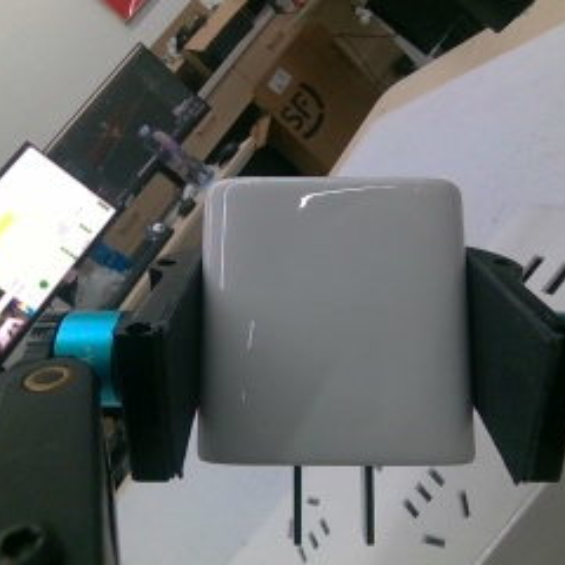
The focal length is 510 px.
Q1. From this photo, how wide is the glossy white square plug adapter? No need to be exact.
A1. 40 mm

